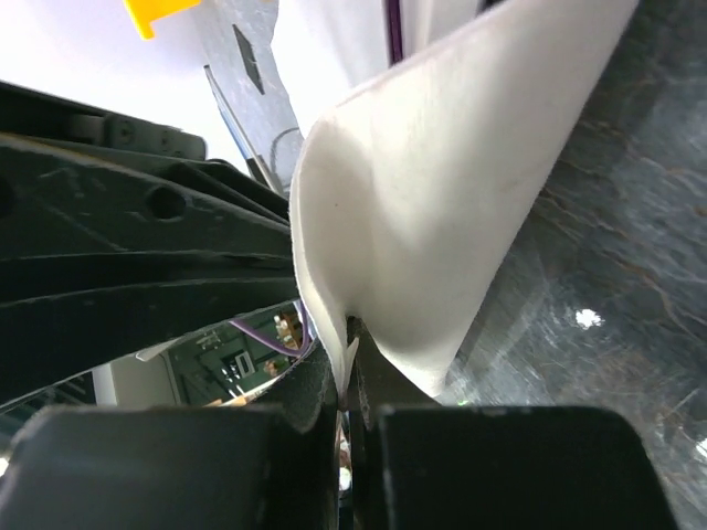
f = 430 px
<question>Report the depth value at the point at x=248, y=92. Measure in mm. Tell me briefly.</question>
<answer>The point at x=248, y=92 sits about 371 mm away.</answer>
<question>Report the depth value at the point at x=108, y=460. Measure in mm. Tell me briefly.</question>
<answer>The point at x=108, y=460 sits about 31 mm away.</answer>
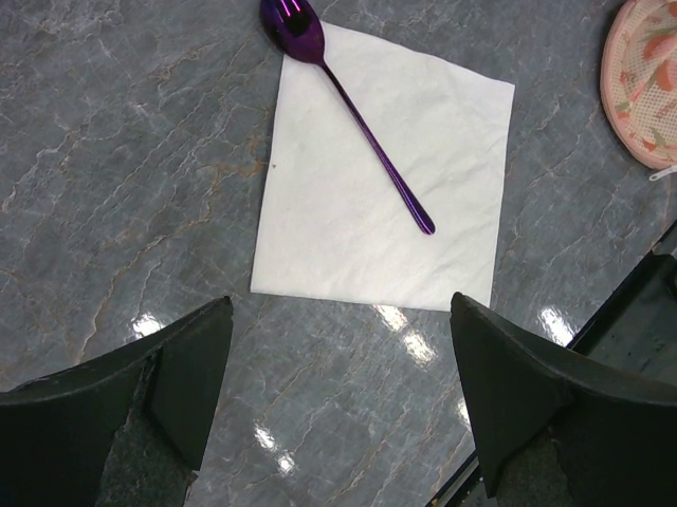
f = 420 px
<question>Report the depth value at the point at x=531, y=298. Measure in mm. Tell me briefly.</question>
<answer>The point at x=531, y=298 sits about 373 mm away.</answer>
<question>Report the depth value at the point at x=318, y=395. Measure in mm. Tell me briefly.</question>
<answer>The point at x=318, y=395 sits about 310 mm away.</answer>
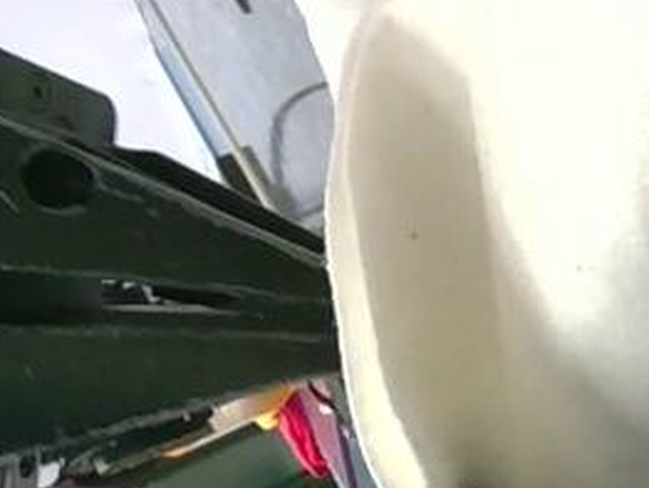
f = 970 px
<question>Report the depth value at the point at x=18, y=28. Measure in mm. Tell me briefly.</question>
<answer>The point at x=18, y=28 sits about 733 mm away.</answer>
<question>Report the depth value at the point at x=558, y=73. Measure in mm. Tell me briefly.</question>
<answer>The point at x=558, y=73 sits about 75 mm away.</answer>
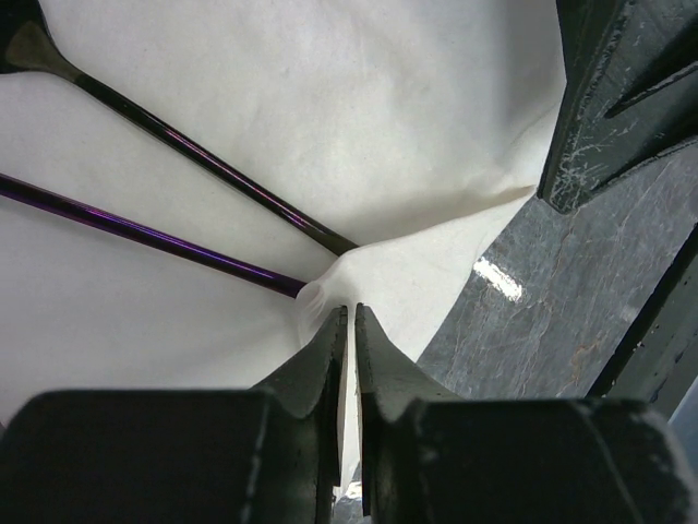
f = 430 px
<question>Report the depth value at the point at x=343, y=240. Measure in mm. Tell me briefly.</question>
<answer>The point at x=343, y=240 sits about 152 mm away.</answer>
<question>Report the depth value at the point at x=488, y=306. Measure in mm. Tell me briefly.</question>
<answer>The point at x=488, y=306 sits about 205 mm away.</answer>
